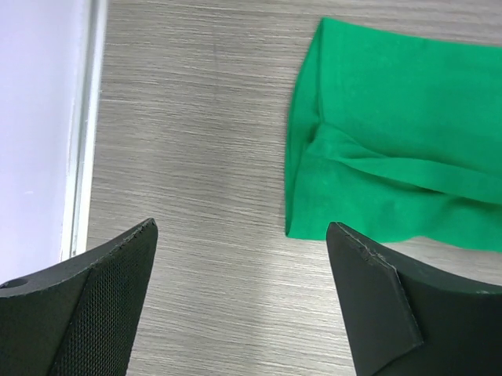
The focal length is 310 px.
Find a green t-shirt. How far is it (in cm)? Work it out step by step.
Position in the image: (394, 146)
Endpoints: (391, 241), (404, 35)
Span in pixels = sqrt((404 - 391)^2 + (241 - 35)^2) = 206 px
Actual span ≈ 18.6 cm
Depth = focal length * actual span / span in pixels = 310 * 18.6 / 206 = 28.0 cm
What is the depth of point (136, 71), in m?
0.306
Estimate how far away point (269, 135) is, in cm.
29.5
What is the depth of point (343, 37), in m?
0.281
